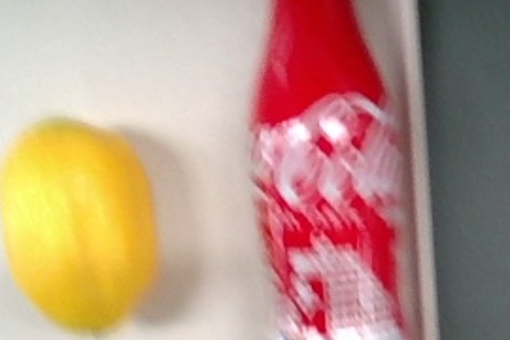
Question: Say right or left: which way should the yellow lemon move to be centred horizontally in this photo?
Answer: right

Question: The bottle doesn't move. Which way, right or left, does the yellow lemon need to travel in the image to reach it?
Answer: right

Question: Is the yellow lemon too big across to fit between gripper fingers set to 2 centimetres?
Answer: yes

